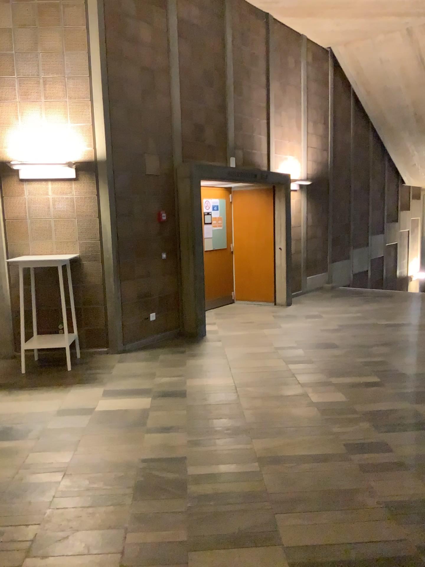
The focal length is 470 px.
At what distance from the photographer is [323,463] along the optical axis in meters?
2.94

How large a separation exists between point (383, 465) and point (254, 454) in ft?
2.61

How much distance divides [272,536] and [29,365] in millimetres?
3385

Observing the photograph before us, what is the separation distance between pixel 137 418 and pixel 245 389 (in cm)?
106

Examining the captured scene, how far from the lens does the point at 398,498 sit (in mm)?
2564

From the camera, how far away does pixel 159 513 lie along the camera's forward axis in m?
2.49

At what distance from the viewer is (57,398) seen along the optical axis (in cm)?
407

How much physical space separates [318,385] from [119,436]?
1870 mm

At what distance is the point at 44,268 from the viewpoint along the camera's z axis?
4.98 metres

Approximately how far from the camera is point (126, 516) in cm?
247

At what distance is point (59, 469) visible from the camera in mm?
2930

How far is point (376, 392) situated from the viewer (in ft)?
13.3

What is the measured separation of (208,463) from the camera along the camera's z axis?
9.79 ft

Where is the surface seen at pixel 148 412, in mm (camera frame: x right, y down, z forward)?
(-508, 1081, 3779)

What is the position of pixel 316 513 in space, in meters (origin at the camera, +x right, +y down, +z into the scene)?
(0.55, 1.23, 2.44)

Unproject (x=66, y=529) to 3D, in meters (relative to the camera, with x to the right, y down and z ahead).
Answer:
(-0.73, 1.27, 2.37)
